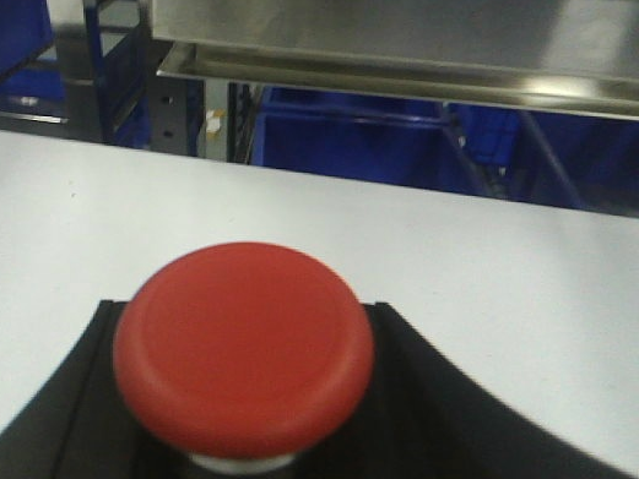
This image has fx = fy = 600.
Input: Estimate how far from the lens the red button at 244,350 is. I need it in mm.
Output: 88 millimeters.
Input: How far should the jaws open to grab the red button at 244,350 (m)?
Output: 0.039 meters.
